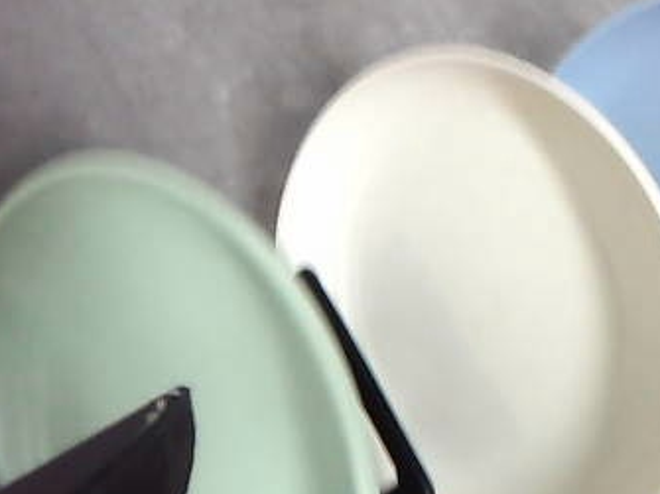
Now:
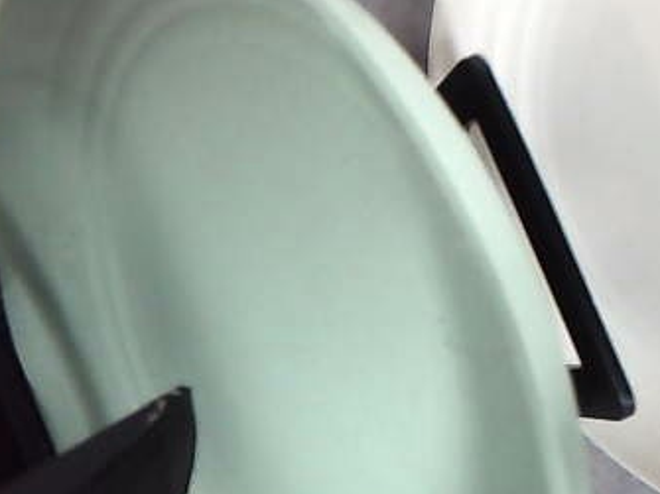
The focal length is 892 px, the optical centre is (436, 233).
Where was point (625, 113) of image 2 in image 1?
[411, 299]
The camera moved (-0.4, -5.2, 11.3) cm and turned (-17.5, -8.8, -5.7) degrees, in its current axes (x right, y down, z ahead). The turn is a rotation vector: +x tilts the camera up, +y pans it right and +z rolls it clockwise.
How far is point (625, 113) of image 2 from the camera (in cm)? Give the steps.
In image 1: (411, 299)
Lens distortion: small
Corrected for the turn = (411, 299) rotated by (17.5, 8.8, 5.7) degrees = (558, 26)
Shift in y = 26 - 113 = -87 px
Pixels from centre = 26 - 233 = -207 px
Depth = (focal length · move down - pixels from centre · move ahead) / shift = (892 · (-5.2) - (-207) · 11.3) / (-87) = (-4638.4 - (-2339.1)) / (-87) = -2299.3 / (-87) = 26.4 cm
